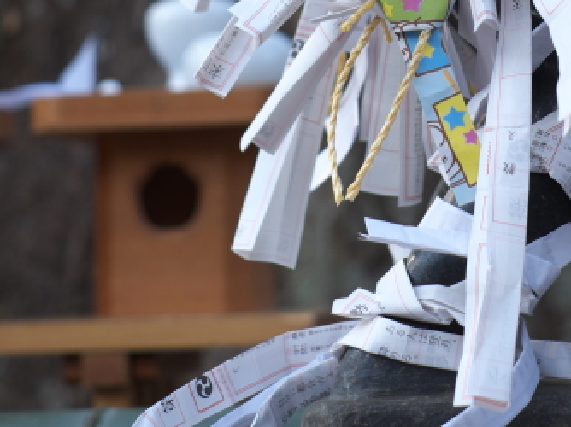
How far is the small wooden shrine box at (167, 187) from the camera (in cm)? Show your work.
Opposite edges: (33, 105), (261, 105)
Actual size ≈ 12.9 cm
Size in the image = 261 - 33 = 228 px
Focal length ≈ 5380 px
Distance from the camera = focal length * actual size / size in the image = 5380 * 12.9 / 228 = 304.4 cm
